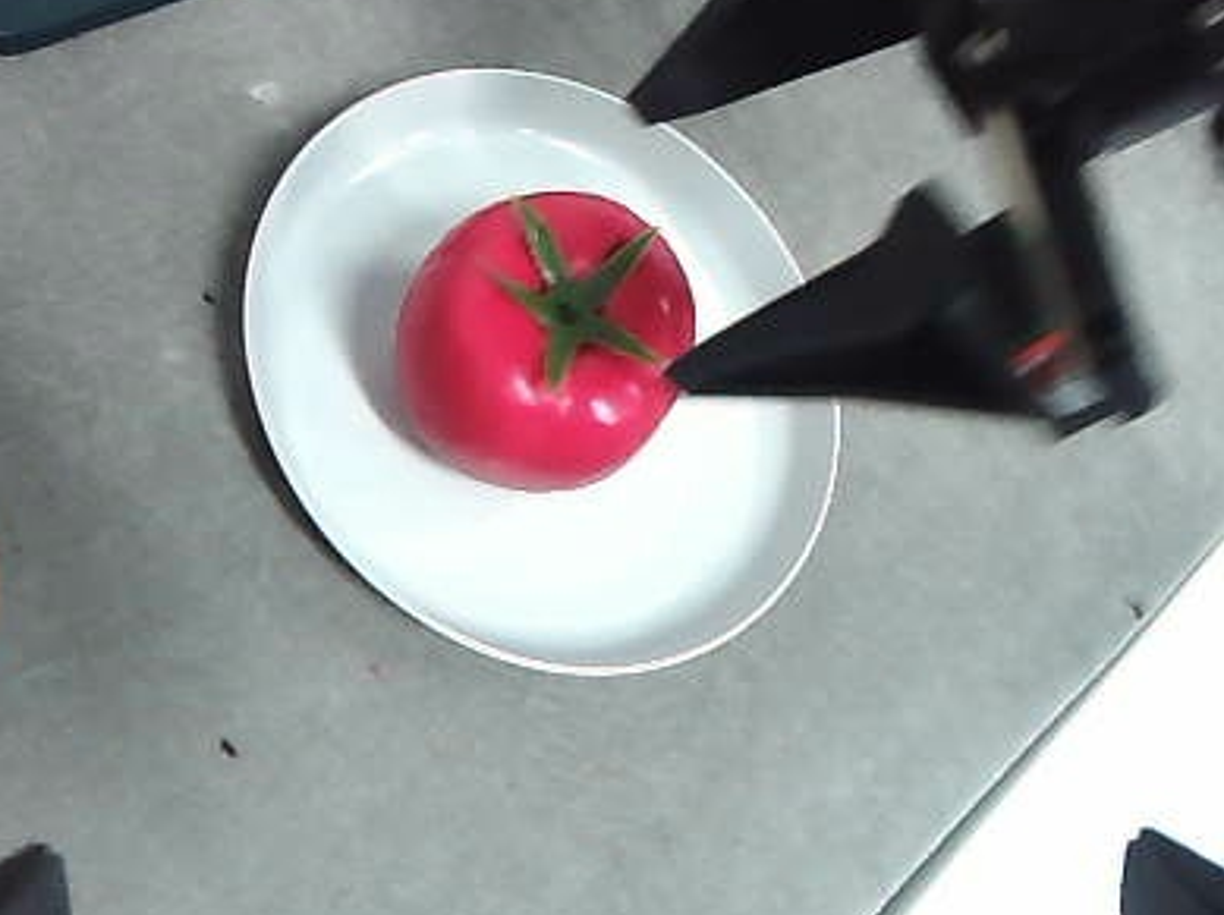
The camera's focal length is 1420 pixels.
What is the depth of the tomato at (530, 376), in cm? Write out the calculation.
Physical size: about 7.9 cm
Edge pixels: (497, 484), (588, 196)
Size in the image = sqrt((588 - 497)^2 + (484 - 196)^2) = 302 px
Distance from the camera = focal length * physical size / size in the image = 1420 * 7.9 / 302 = 37.1 cm
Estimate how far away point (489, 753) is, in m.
0.388
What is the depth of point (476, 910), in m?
0.374
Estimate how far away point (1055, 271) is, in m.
0.251
